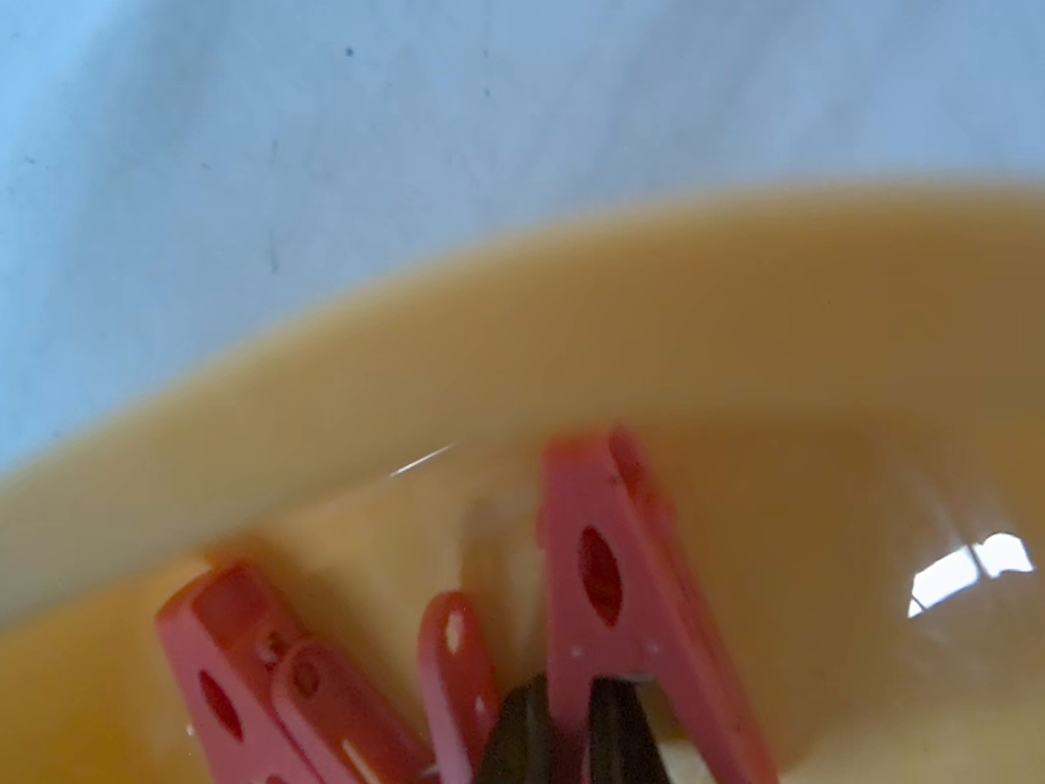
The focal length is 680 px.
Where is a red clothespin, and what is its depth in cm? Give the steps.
Location: (320, 767)
Edge pixels: (214, 778), (391, 710)
Span in the image = √((391 - 214)² + (778 - 710)²) = 190 px
Actual span ≈ 2.8 cm
Depth = focal length · actual span / span in the image = 680 · 2.8 / 190 = 10.0 cm
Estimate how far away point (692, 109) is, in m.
0.077
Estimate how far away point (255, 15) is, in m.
0.087
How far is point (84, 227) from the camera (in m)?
0.100
